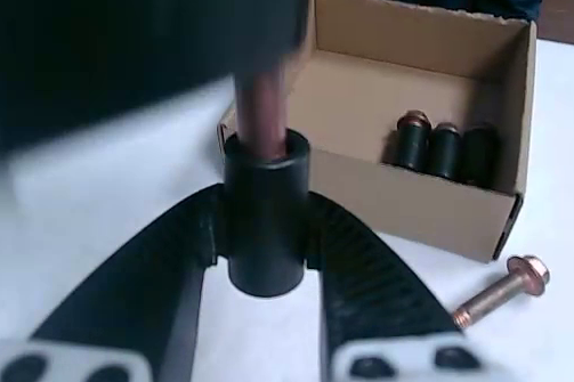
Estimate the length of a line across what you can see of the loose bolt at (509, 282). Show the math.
Real size: about 4.3 cm
Endpoints: (461, 305), (546, 266)
Apparent size = sqrt((546 - 461)^2 + (305 - 266)^2) = 94 px
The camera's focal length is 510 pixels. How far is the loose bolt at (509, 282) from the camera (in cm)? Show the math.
Depth = focal length * real size / apparent size = 510 * 4.3 / 94 = 23.3 cm
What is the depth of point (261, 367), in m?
0.23
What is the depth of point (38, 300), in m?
0.26
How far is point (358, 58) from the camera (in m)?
0.39
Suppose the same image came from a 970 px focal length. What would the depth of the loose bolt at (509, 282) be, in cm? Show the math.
Depth = focal length * real size / apparent size = 970 * 4.3 / 94 = 44.4 cm
